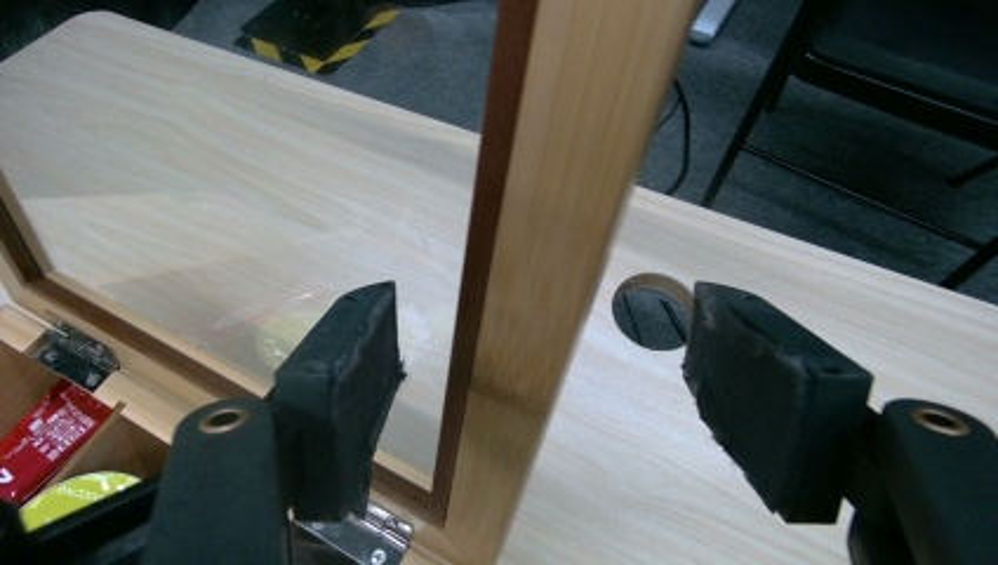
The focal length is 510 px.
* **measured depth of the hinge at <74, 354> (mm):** 204
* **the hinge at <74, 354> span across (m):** 0.02
